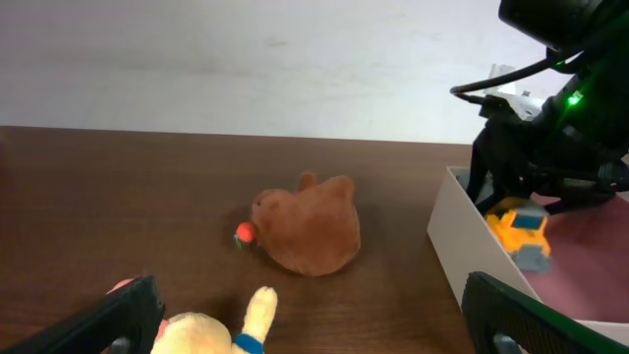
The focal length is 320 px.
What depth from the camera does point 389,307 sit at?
297 millimetres

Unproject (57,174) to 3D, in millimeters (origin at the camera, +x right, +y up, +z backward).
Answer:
(-372, 5, -456)

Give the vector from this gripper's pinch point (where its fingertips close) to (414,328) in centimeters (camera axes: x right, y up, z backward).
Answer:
(8.8, -9.9, -18.4)

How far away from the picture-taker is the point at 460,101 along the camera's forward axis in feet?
1.995

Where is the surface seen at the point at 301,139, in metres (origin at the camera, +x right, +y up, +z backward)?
(-0.028, 0.074, -0.618)

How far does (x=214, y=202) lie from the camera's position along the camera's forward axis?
42.3 cm

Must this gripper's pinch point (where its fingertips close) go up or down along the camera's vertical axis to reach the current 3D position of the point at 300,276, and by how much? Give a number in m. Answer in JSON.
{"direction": "down", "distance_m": 0.066}

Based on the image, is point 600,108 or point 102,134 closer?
point 600,108

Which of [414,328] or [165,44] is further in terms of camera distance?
[165,44]

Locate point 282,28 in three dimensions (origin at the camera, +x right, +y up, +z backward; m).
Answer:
(-0.055, 0.250, -0.530)

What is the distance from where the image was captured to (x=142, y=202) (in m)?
0.413

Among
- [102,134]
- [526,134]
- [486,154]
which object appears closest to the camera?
[526,134]

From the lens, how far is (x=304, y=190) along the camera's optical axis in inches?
12.57

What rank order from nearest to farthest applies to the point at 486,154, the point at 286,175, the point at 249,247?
the point at 486,154
the point at 249,247
the point at 286,175

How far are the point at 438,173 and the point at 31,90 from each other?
0.724 m

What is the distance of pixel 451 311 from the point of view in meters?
0.298

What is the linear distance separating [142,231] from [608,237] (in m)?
0.519

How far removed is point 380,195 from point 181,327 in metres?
0.327

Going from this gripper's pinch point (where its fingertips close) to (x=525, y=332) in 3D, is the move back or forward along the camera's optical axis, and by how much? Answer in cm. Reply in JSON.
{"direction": "back", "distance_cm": 2.6}

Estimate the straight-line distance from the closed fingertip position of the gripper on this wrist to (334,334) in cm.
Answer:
20.1

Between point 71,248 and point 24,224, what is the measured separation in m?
0.082

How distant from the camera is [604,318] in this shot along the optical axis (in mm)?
300

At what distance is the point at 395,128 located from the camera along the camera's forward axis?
0.629 meters

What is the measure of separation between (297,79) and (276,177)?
0.647 ft

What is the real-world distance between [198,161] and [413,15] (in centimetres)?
43.1

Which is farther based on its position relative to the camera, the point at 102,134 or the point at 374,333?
the point at 102,134

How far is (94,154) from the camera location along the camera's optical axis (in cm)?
51.4
